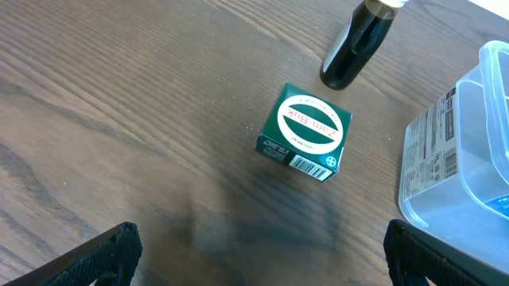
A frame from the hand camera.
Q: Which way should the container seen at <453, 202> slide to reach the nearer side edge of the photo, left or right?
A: right
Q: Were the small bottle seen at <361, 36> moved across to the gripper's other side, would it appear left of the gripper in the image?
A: yes
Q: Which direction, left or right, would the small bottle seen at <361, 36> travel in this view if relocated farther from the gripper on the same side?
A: right
